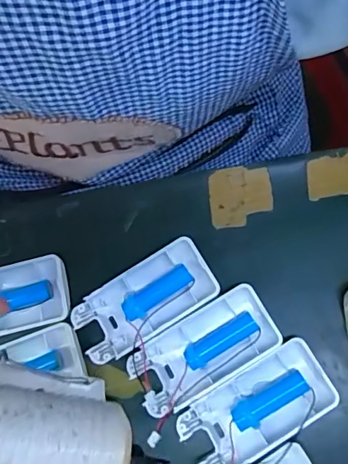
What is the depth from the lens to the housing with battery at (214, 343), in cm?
30.2
